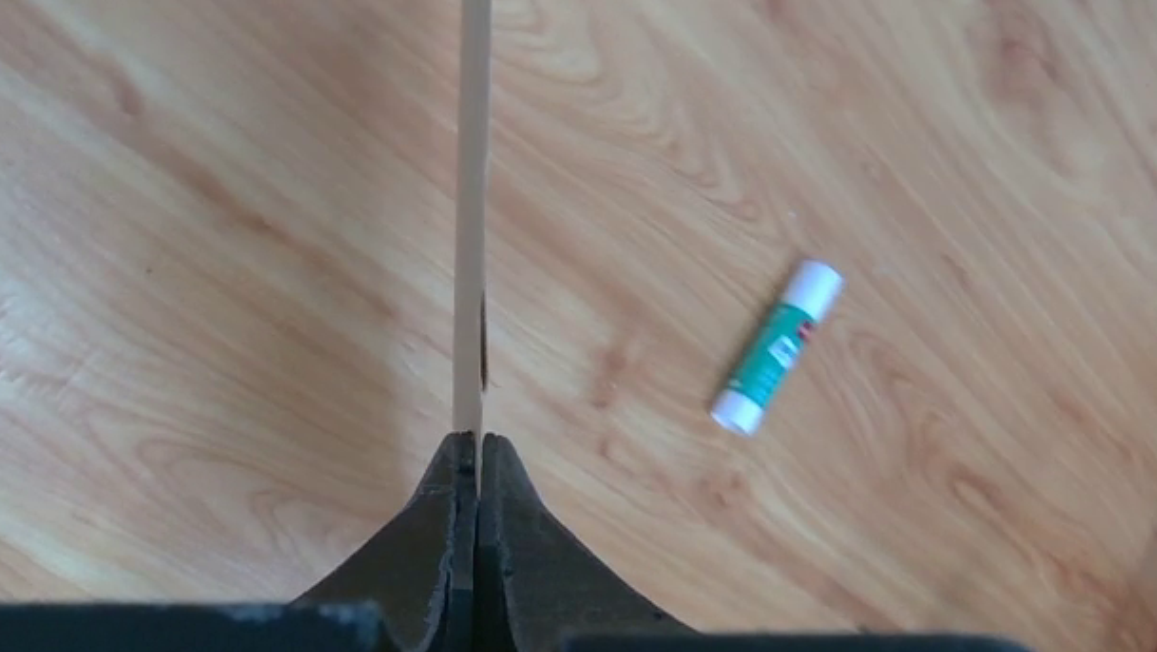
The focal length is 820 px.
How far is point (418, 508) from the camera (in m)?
0.106
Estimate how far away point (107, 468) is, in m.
0.273
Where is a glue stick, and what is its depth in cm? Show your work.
Location: (779, 348)
Edges: (725, 428), (826, 264)
Apparent size = √((826 - 725)² + (428 - 264)²) = 193 px
True size ≈ 8.8 cm
Depth = focal length · true size / apparent size = 820 · 8.8 / 193 = 37.4 cm
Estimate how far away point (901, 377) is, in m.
0.425
